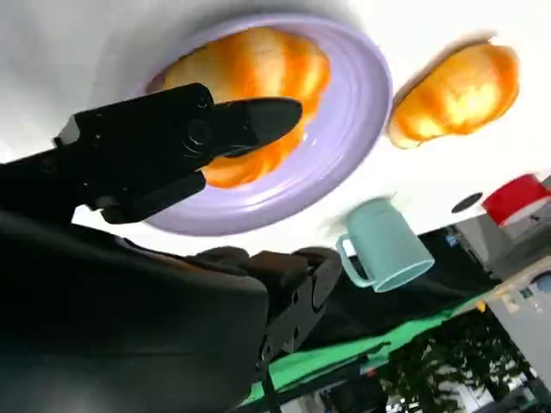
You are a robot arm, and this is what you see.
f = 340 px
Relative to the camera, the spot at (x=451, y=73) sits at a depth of 24.8 cm.
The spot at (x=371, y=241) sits 39.8 cm from the camera.
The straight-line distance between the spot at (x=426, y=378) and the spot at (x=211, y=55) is 434.0 cm.
